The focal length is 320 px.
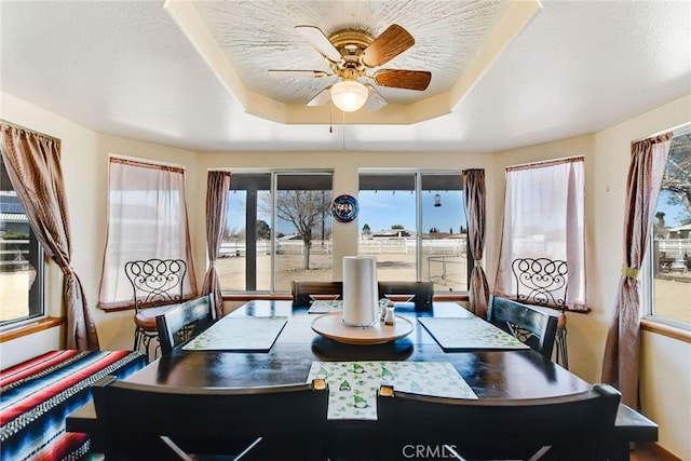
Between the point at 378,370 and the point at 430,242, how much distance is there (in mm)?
2770

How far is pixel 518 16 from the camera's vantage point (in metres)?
1.45

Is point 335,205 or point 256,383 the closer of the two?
point 256,383

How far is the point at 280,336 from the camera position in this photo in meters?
1.57

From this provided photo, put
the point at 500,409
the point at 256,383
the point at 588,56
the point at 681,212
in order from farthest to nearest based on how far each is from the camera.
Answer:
the point at 681,212
the point at 588,56
the point at 256,383
the point at 500,409

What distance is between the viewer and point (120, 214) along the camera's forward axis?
10.3ft

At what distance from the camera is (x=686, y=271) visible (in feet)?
7.28

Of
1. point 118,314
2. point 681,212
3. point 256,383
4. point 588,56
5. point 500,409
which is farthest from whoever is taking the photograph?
point 118,314

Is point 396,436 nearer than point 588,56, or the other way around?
point 396,436

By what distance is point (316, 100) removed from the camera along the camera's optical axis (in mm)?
2006

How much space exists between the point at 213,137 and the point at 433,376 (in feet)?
9.30

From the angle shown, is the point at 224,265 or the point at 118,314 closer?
the point at 118,314

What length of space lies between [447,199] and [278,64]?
8.16 ft

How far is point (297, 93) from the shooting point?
246 centimetres

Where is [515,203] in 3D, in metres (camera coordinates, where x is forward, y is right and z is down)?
(3.40, 1.80, -0.29)

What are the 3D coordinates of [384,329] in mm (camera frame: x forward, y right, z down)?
(1520, 187, 471)

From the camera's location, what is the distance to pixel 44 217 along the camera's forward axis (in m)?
2.44

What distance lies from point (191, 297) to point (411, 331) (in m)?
2.79

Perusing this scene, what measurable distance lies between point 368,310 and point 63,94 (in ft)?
7.99

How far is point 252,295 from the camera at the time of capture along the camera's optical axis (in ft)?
11.9

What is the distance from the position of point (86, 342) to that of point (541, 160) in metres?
4.47

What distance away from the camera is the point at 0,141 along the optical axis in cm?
217

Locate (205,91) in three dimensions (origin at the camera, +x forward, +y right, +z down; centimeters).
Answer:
(204, -89, -89)
